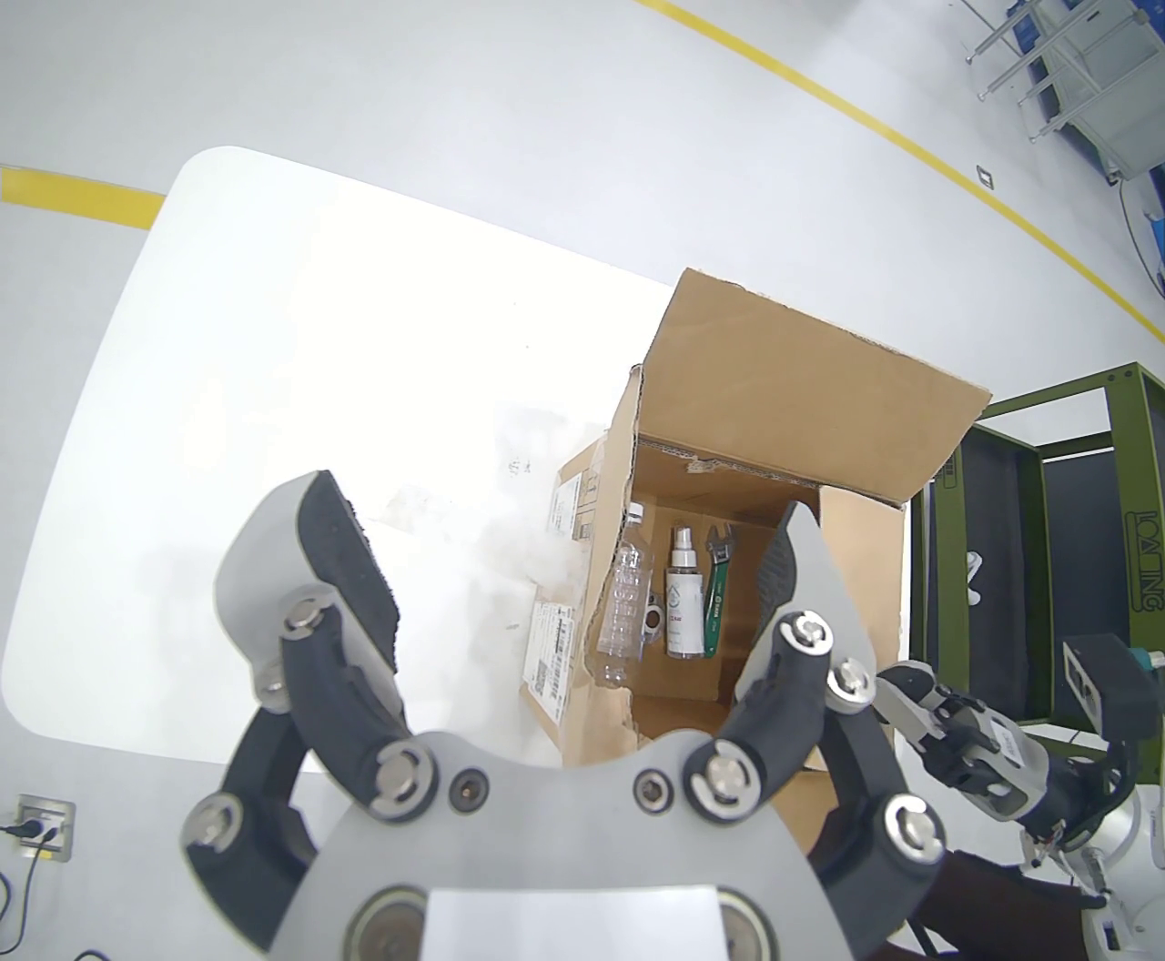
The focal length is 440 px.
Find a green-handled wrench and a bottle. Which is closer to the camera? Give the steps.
Green-handled wrench: pixel (717, 545), depth ~ 51.6 cm
Bottle: pixel (685, 585), depth ~ 46.5 cm
Depths: 46.5 < 51.6
Closer to the camera: bottle
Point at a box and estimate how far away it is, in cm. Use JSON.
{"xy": [750, 409], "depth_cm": 33.1}
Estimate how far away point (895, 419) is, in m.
0.35
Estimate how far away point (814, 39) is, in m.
1.76
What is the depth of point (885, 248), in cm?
165.1
